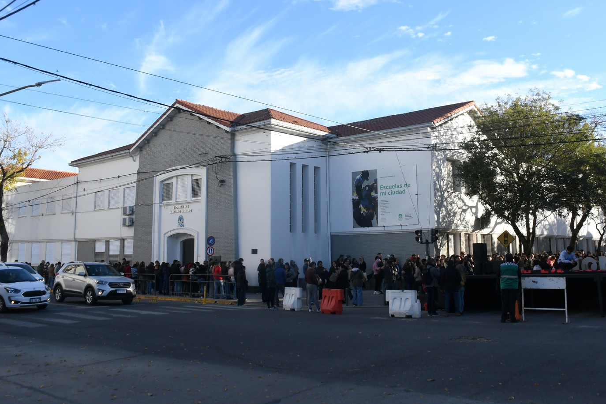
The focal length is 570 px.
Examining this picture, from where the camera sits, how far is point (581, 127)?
96.2 feet

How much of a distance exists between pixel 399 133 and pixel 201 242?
486 inches

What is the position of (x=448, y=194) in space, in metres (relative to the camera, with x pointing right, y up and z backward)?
(7.83, 0.40, -30.41)

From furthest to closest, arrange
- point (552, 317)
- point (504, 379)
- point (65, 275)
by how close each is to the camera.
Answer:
point (65, 275), point (552, 317), point (504, 379)

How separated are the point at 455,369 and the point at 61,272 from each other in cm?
1962

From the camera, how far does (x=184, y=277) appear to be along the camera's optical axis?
27.3m

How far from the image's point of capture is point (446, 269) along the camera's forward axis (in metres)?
17.5

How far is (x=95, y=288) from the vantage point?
856 inches

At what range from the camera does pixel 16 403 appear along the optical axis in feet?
24.4

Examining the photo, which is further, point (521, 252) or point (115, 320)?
point (521, 252)

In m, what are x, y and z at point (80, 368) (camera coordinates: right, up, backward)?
(-3.80, -2.84, -9.72)

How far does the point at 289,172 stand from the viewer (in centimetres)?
3033

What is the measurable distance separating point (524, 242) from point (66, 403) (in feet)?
95.6

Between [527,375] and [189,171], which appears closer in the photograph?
[527,375]

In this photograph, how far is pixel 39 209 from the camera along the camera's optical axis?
4435cm

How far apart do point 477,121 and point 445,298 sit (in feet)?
53.0

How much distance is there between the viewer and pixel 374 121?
111 ft

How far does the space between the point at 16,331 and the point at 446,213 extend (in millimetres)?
21745

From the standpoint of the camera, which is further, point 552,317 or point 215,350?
point 552,317

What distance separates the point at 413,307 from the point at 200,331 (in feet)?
21.6

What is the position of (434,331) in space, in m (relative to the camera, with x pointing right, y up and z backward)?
(3.15, -3.09, -13.59)

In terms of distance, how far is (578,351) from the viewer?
33.5 ft

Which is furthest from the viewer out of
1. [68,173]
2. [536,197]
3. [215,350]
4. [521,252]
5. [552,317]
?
[68,173]
